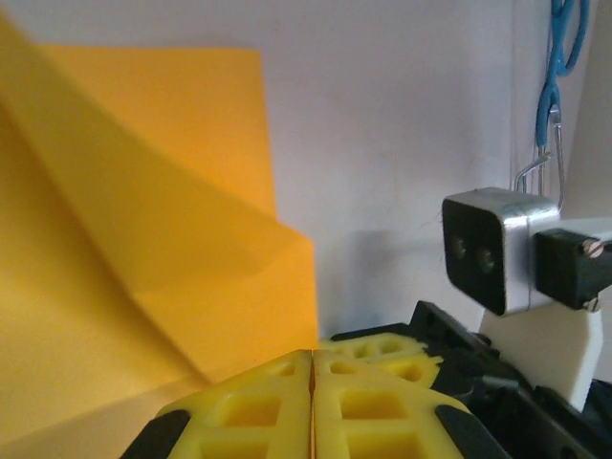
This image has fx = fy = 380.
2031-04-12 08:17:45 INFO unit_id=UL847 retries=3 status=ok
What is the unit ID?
UL847
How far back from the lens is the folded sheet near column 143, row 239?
9.2 centimeters.
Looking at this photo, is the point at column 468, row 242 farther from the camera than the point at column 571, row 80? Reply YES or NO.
NO.
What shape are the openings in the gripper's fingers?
They are roughly rectangular, with rounded corners.
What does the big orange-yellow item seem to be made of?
Paper or thin card
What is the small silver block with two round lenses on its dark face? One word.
Camera
